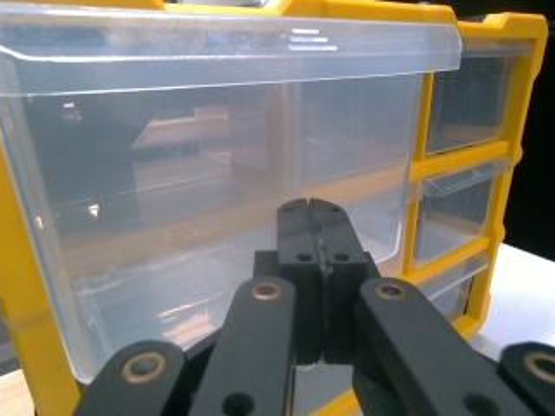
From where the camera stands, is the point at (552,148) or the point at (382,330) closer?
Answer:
The point at (382,330)
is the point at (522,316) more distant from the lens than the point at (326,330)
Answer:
Yes
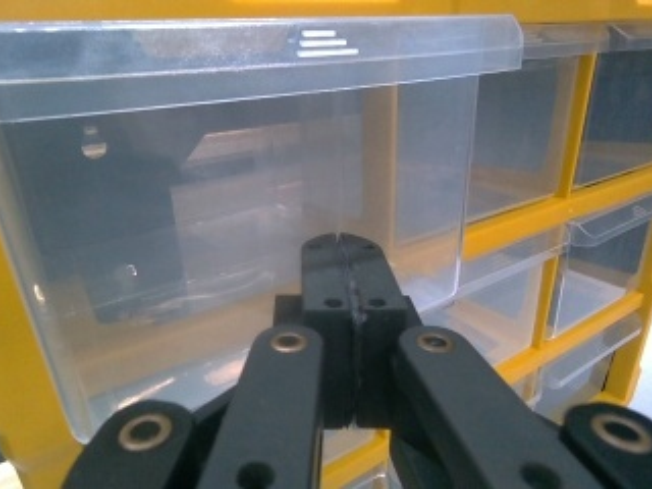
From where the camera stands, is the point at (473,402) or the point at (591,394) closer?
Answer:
The point at (473,402)
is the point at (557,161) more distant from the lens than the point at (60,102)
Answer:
Yes
